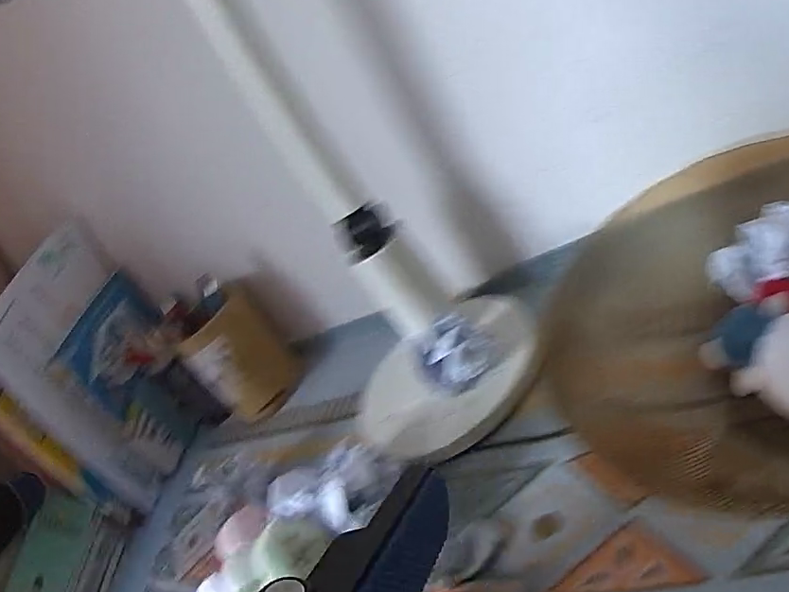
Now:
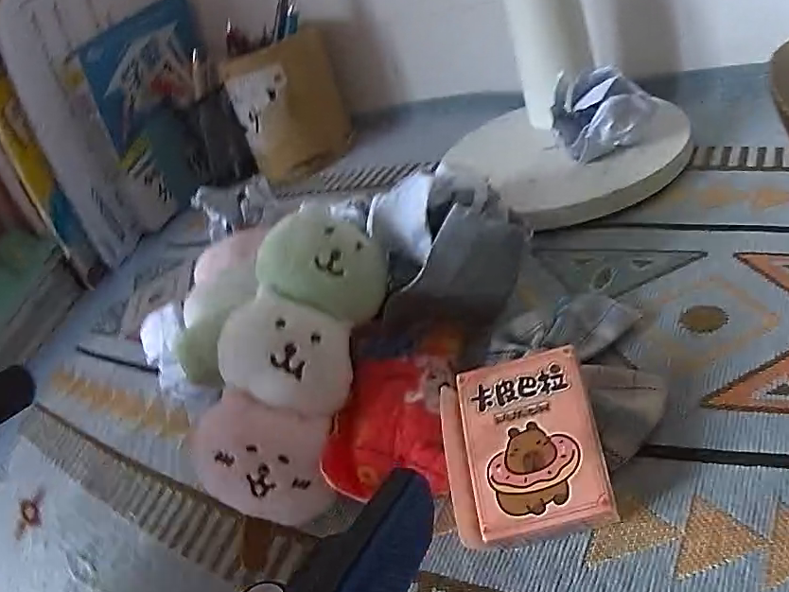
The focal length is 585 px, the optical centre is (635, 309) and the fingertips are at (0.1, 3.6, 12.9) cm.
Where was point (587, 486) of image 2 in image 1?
out of view
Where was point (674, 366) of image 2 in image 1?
[528, 569]
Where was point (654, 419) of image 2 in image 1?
out of view
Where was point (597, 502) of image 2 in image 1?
out of view
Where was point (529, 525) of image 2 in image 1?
out of view
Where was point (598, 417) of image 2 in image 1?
out of view
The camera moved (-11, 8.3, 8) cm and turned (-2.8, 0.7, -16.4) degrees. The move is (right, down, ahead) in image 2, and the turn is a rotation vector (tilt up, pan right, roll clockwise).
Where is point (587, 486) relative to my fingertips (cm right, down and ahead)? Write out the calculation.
Match in image 1: out of view, so can't triangulate
Estimated depth ≈ 15.9 cm
Right of the camera ≈ -1.4 cm
Down from the camera ≈ 5.0 cm
From the fingertips = (right, down, depth) − fingertips = (-1.4, 5.0, 15.9) − (0.1, 3.6, 12.9) = (-1.5, 1.4, 3.0) cm
Is that point where the fingertips would close? no
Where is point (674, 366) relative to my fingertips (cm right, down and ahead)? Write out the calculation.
Match in image 1: (528, 569)
Lens distortion: too large to triangulate
Estimated depth ≈ 21.7 cm
Right of the camera = (x − centre x) × depth ÷ focal length = (674 − 635) × 21.7 ÷ 585 = 1.4 cm
Down from the camera = (y − centre y) × depth ÷ focal length = (366 − 309) × 21.7 ÷ 585 = 2.1 cm
From the fingertips = (right, down, depth) − fingertips = (1.4, 2.1, 21.7) − (0.1, 3.6, 12.9) = (1.3, -1.5, 8.8) cm
Is that point where the fingertips would close? no
